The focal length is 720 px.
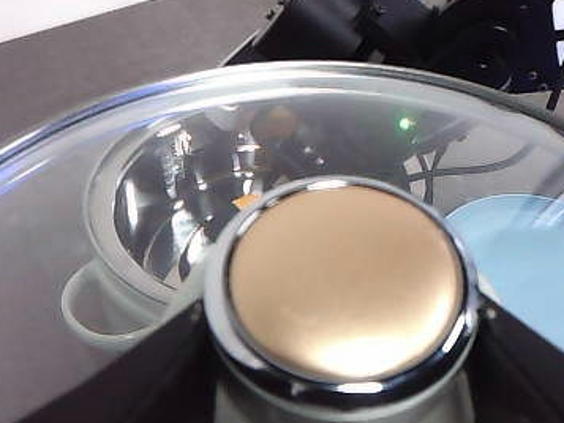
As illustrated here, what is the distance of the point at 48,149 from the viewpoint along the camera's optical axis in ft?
0.670

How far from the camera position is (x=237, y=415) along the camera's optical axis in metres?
0.111

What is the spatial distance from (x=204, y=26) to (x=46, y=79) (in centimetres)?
19.2

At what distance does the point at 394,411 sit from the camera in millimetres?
98

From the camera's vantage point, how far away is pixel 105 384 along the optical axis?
98 mm

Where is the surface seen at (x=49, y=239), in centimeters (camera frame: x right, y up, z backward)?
(-6.6, -0.8, -21.4)

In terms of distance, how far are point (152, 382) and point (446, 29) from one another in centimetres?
32.1

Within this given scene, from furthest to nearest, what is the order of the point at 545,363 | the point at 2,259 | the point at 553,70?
the point at 553,70 > the point at 2,259 > the point at 545,363

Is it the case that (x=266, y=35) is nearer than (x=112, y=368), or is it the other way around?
(x=112, y=368)

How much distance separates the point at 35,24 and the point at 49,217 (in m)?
0.744

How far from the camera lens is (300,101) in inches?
8.39

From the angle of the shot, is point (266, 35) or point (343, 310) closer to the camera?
point (343, 310)

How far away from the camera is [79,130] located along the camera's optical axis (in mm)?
206

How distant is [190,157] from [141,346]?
0.375ft

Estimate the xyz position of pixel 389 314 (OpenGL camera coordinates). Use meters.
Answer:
(0.015, -0.015, -0.101)

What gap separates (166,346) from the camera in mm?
109

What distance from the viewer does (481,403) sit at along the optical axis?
0.374 ft
